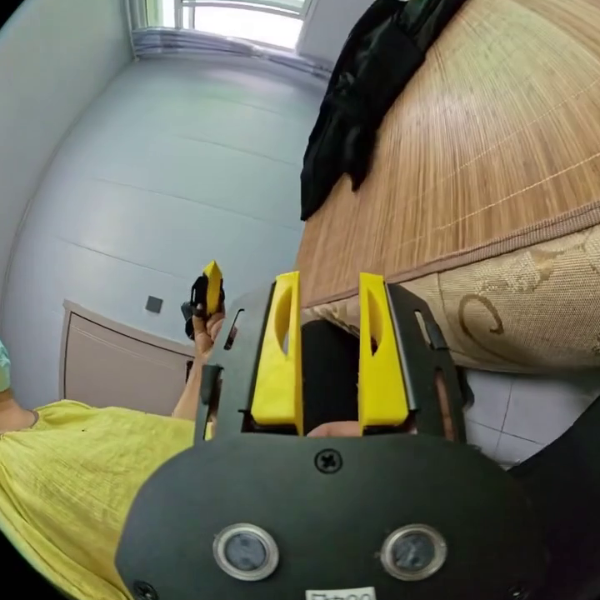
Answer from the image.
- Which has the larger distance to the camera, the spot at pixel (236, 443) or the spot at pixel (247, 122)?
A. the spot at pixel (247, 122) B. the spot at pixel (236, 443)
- A. the spot at pixel (247, 122)
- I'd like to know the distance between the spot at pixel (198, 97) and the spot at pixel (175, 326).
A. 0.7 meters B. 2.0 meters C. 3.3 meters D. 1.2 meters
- B. 2.0 meters
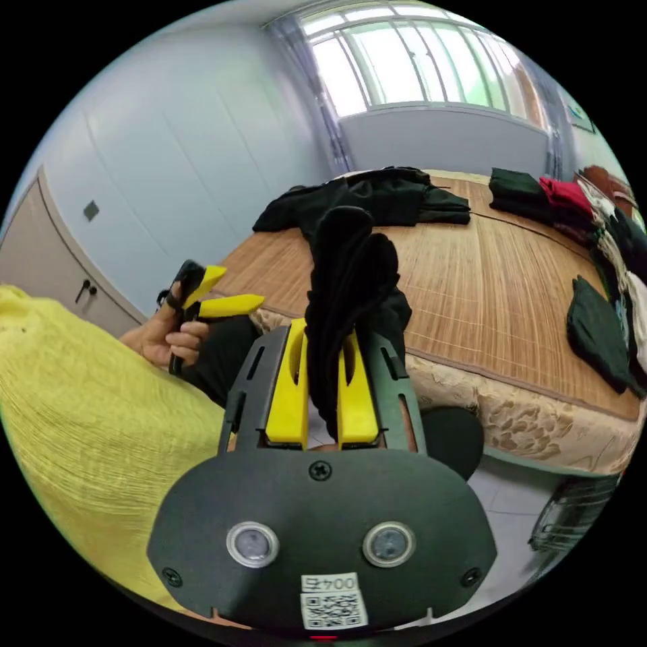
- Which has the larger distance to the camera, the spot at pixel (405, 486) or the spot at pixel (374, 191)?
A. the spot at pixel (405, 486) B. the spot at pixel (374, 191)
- B. the spot at pixel (374, 191)
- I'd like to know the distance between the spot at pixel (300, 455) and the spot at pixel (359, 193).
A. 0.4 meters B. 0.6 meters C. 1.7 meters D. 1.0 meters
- B. 0.6 meters
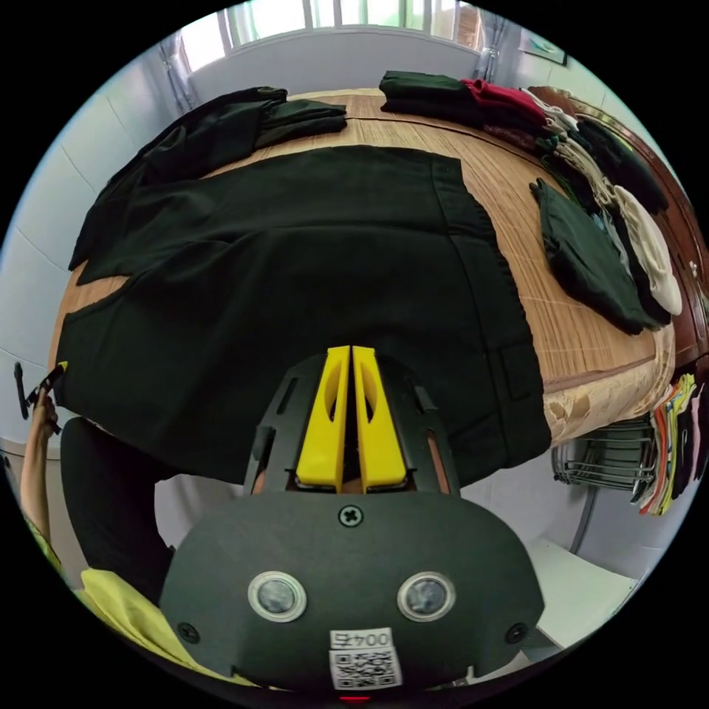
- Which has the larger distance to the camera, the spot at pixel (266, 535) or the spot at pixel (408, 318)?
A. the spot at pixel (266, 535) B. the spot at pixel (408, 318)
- B. the spot at pixel (408, 318)
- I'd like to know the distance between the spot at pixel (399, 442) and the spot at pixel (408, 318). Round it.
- 0.1 meters.
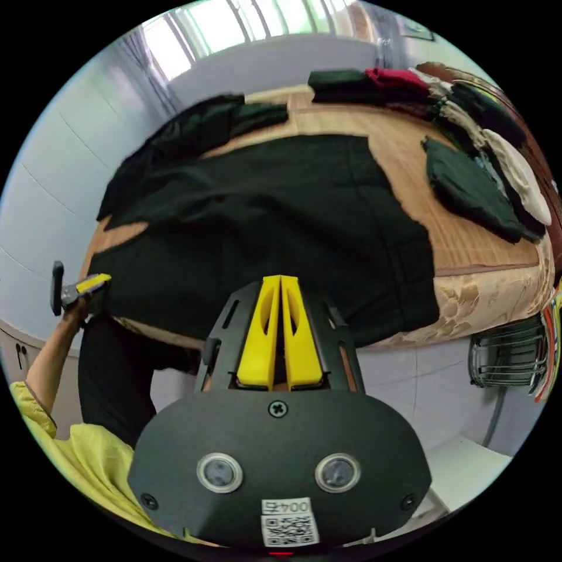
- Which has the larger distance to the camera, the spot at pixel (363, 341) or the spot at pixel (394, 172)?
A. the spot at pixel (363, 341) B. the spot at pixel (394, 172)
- B. the spot at pixel (394, 172)
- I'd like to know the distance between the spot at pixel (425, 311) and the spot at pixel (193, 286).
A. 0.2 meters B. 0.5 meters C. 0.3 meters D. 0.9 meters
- C. 0.3 meters
